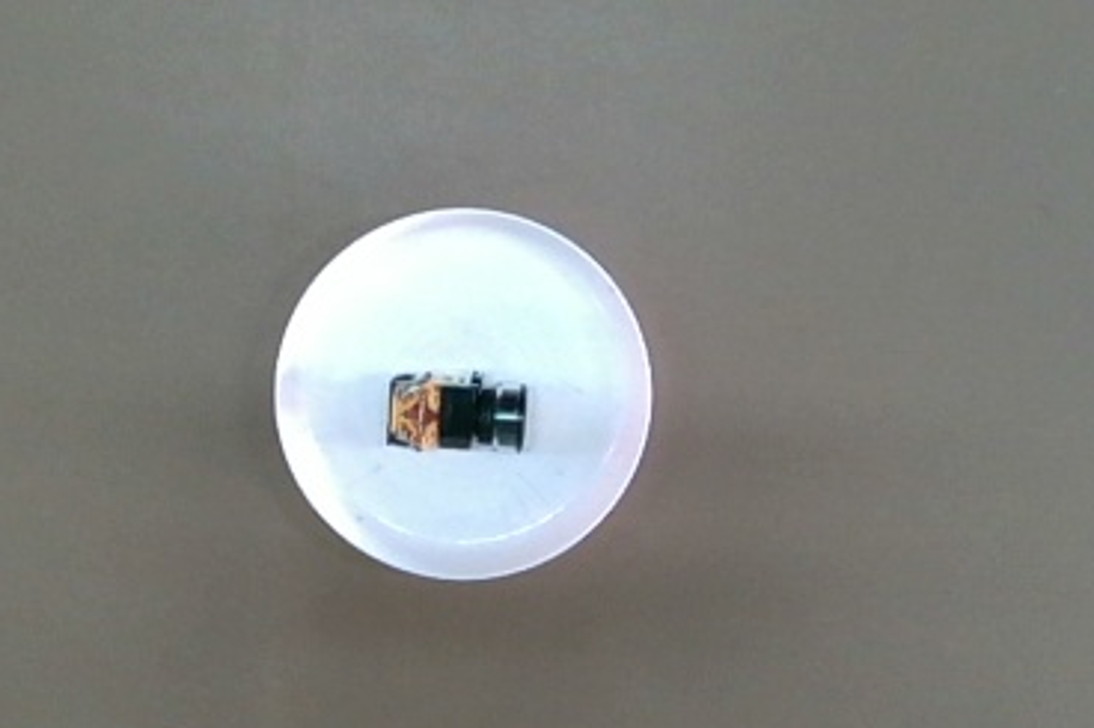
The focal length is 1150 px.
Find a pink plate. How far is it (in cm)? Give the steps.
Location: (509, 530)
Edges: (331, 262), (596, 527)
Span in pixels = √((596 − 331)² + (527 − 262)²) = 375 px
Actual span ≈ 18.6 cm
Depth = focal length × actual span ÷ span in pixels = 1150 × 18.6 ÷ 375 = 57.0 cm
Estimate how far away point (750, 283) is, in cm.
57.3
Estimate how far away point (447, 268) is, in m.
0.568
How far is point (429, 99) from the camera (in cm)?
56.0
